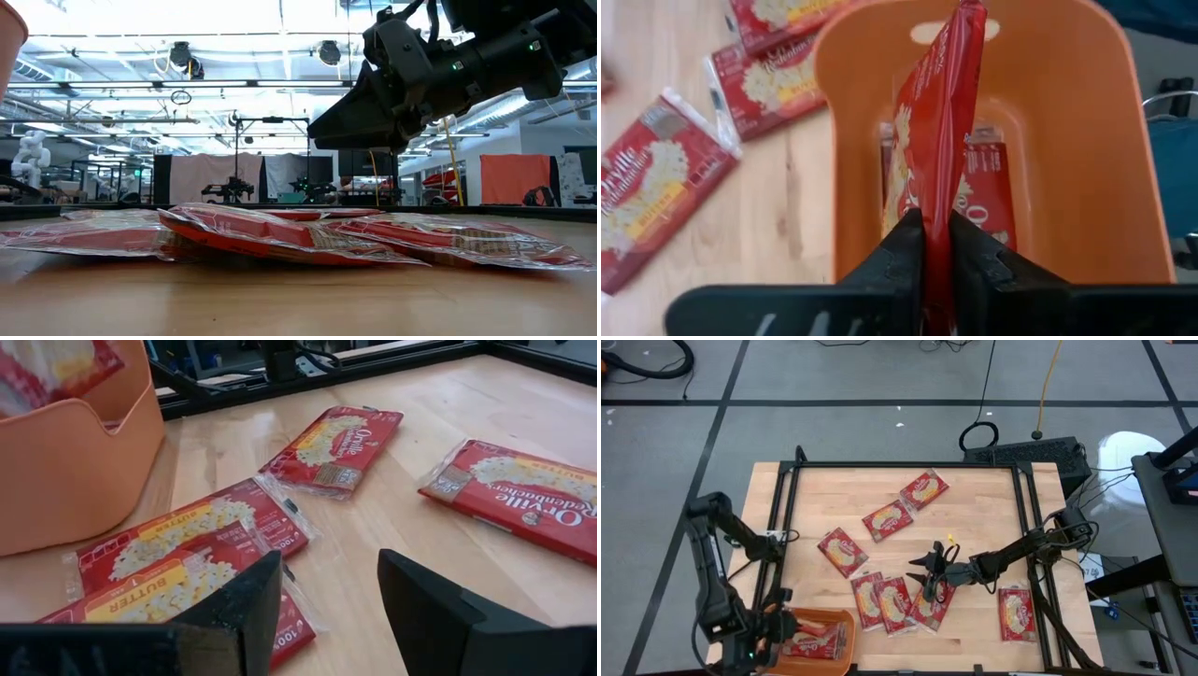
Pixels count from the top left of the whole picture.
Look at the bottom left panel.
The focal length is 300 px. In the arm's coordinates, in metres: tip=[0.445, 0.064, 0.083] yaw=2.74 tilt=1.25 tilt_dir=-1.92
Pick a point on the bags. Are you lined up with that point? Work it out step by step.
Bags: pixel (186, 542)
Going straight down, the gripper lands at: (346, 664)
Offset right in the picture ≈ -0.110 m
Offset up in the picture ≈ 0.090 m
Picture right, in the arm's axes = (cos(yaw), sin(yaw)) = (cos(2.74), sin(2.74)) = (-0.920, 0.391)
Picture up, in the arm's axes = (-sin(yaw), cos(yaw)) = (-0.391, -0.920)
Move = offset right × picture right + offset up × picture up = -0.110 × (-0.920, 0.391) + 0.090 × (-0.391, -0.920) = (0.066, -0.126) m
Target = tip + move = (0.445, 0.064) + (0.066, -0.126) = (0.511, -0.062) m
Distance to move = √(0.066² + (-0.126)²) = 0.142 m
Lined up (within 0.02 m)? 0.142 ≥ 0.02, so no
